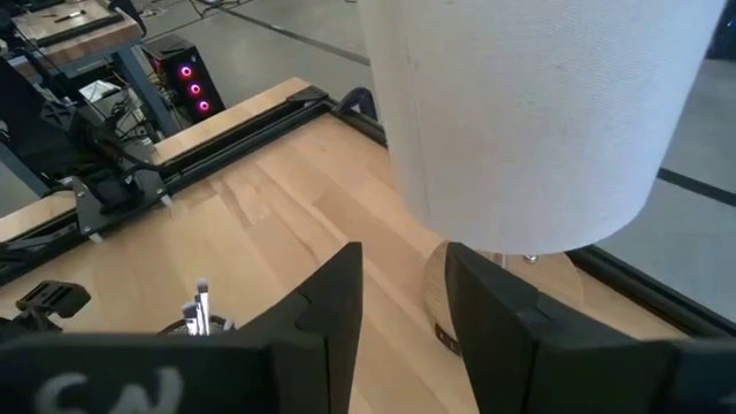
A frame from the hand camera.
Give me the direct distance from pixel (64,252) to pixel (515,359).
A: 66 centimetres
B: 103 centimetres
A: 66 centimetres
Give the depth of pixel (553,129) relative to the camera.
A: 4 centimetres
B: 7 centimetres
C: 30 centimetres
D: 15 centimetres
D: 15 centimetres
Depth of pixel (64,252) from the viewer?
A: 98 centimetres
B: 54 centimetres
B: 54 centimetres
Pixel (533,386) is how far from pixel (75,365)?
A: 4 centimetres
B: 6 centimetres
B: 6 centimetres
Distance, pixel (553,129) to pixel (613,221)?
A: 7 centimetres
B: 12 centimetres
A: 7 centimetres
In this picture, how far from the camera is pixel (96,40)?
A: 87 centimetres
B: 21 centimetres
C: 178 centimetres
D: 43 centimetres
C: 178 centimetres
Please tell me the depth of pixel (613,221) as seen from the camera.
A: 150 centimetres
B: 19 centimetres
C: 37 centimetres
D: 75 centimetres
B: 19 centimetres
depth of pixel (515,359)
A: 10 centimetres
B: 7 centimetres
B: 7 centimetres
